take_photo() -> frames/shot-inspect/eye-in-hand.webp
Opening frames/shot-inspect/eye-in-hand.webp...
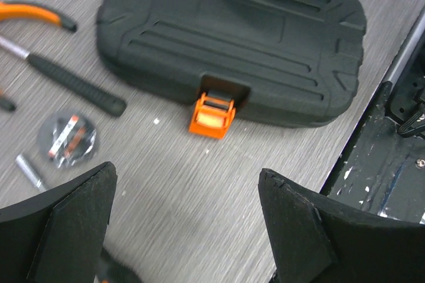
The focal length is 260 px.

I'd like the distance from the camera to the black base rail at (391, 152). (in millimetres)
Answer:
Along the camera's viewing axis, the black base rail at (391, 152) is 297 millimeters out.
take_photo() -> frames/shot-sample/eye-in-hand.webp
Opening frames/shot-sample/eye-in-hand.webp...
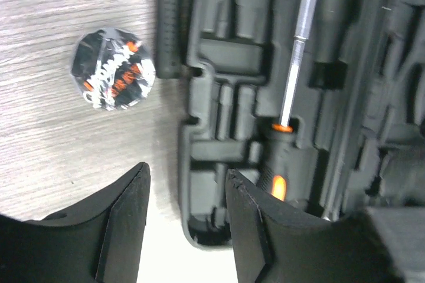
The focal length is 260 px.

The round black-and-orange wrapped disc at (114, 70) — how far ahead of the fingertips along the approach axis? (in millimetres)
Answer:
Only counting the approach direction, the round black-and-orange wrapped disc at (114, 70) is forward of the fingertip plane by 61 millimeters.
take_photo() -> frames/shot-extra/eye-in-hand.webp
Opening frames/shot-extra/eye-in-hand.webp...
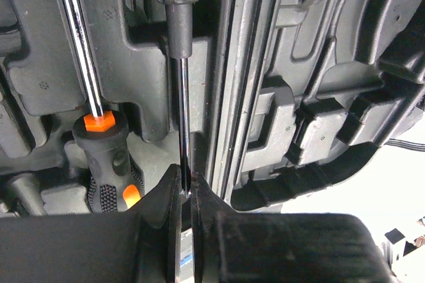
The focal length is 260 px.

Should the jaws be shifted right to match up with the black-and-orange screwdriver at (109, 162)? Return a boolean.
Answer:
False
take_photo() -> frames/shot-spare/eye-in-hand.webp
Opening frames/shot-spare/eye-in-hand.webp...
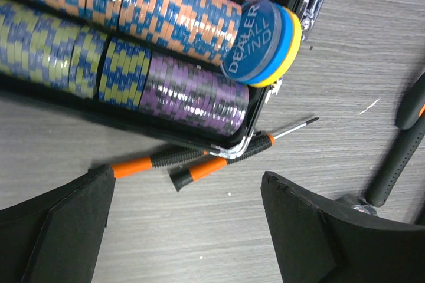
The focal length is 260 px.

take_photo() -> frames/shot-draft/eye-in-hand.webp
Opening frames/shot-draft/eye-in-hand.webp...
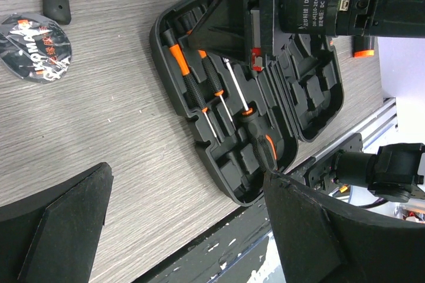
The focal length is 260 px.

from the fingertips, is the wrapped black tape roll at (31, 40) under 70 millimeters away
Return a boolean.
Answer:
False
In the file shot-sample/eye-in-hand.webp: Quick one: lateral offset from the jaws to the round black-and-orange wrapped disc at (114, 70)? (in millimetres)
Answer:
For the fingers to line up with the round black-and-orange wrapped disc at (114, 70), the hand should shift 48 millimeters to the left.
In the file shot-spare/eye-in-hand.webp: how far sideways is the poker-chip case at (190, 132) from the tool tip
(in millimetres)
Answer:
Lining my fingers up with the poker-chip case at (190, 132) takes a sideways move of 2 millimeters to the right.
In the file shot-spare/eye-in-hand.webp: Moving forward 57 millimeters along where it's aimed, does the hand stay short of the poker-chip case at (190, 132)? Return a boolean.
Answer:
False
